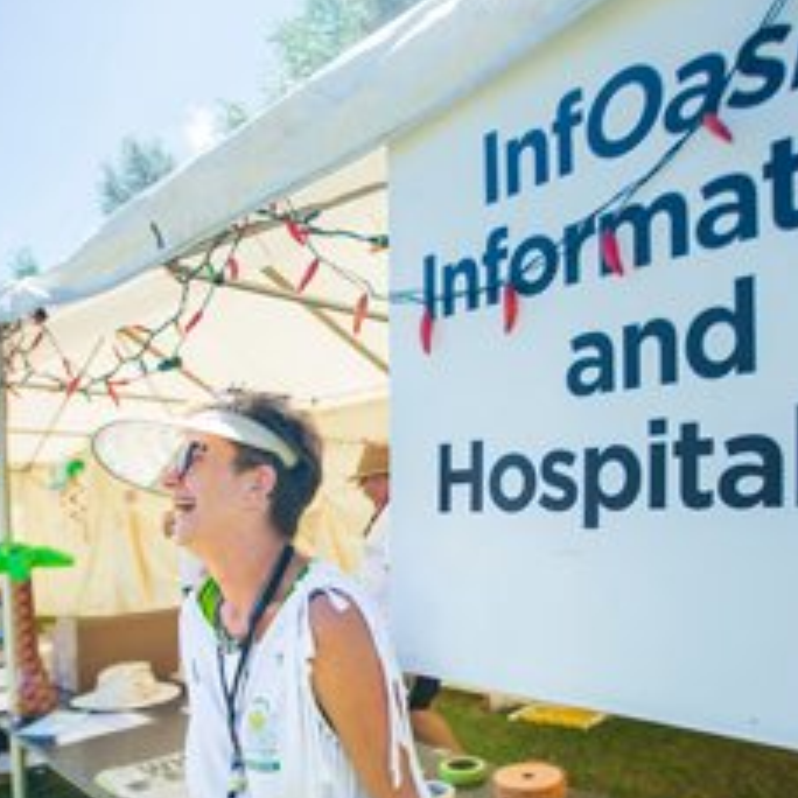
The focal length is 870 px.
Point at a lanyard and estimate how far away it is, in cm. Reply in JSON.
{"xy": [243, 670], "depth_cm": 128.0}
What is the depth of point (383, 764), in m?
1.208
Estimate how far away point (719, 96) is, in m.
0.974
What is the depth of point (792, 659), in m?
0.948
